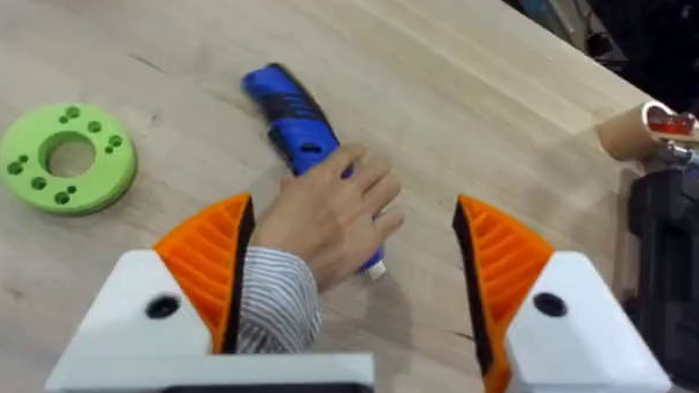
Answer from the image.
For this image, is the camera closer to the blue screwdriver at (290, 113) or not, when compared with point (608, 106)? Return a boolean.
true
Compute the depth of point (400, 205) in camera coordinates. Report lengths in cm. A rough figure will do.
The depth is 41 cm.
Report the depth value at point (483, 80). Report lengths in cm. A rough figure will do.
Somewhere near 40 cm.
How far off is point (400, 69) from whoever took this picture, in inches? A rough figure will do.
It's about 15 in away.
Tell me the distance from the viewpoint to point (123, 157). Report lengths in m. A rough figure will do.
I'd say 0.29 m.
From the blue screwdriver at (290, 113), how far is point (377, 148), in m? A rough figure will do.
Best guess: 0.10 m.
